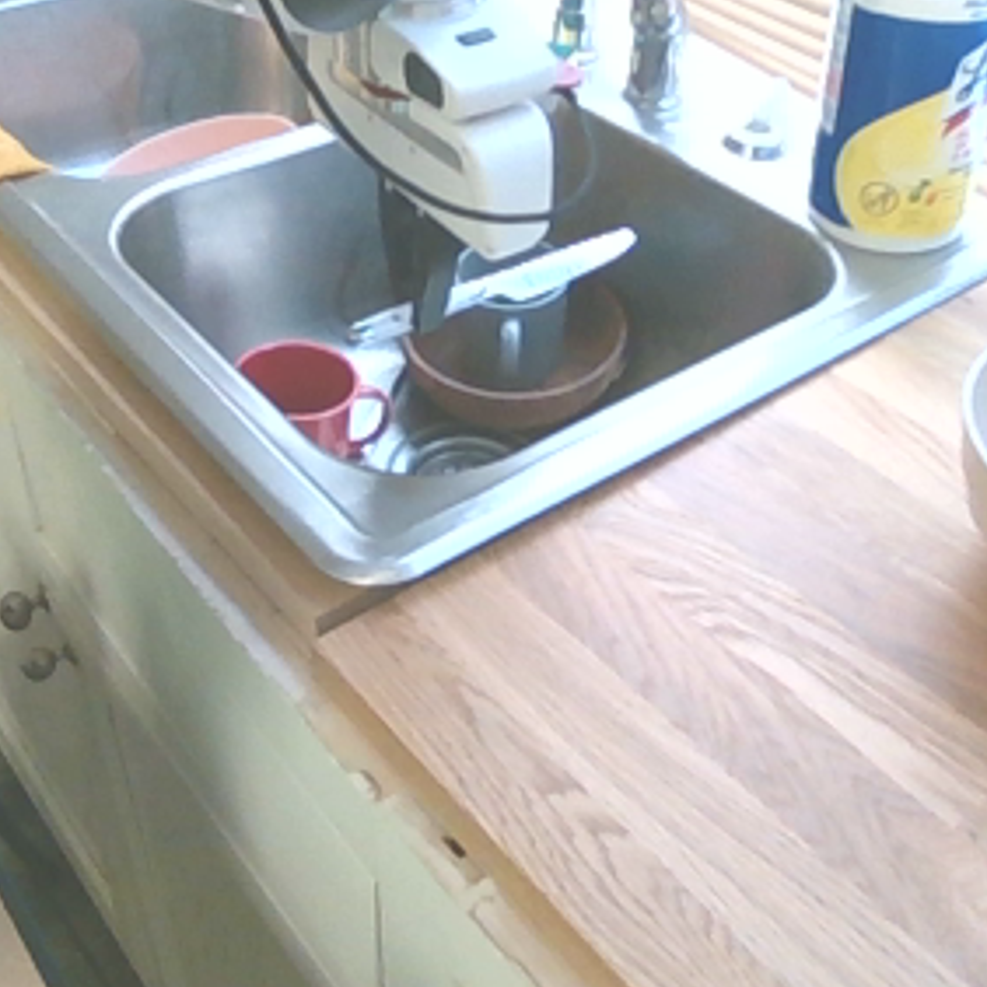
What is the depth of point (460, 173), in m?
0.707
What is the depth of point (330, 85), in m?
0.803
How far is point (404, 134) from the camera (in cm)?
74.6
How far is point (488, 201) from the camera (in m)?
0.687
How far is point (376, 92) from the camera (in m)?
0.728
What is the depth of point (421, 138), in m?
0.735
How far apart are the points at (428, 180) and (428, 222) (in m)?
0.038
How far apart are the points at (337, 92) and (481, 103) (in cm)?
15.7
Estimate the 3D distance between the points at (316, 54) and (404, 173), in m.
0.101
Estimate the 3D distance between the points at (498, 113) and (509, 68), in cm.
2.2
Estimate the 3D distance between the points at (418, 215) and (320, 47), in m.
0.115
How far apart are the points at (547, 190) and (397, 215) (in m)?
0.127
